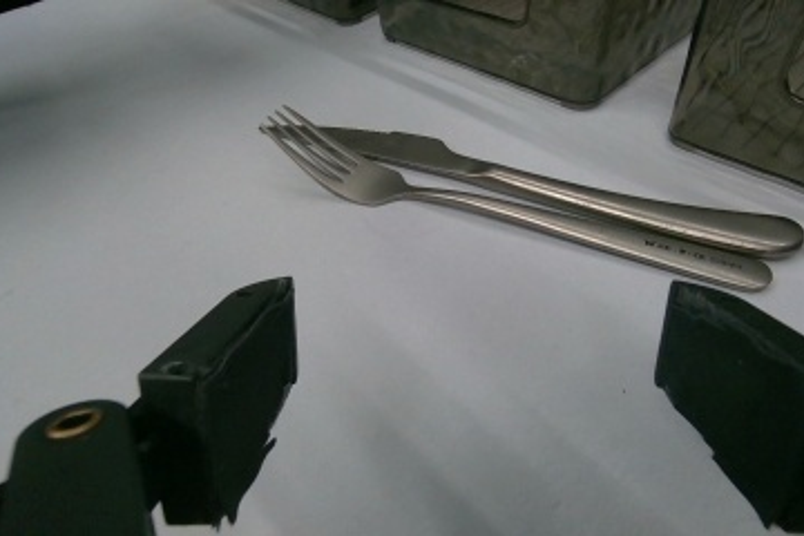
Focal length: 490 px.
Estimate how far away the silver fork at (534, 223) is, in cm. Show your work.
Actual size ≈ 20.2 cm
Edges: (274, 139), (737, 289)
Size in the image = √((737 − 274)² + (289 − 139)²) = 487 px
Distance = focal length × actual size ÷ size in the image = 490 × 20.2 ÷ 487 = 20.3 cm
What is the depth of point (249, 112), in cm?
26.0
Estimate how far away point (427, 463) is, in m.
0.13
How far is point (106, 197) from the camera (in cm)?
22.6
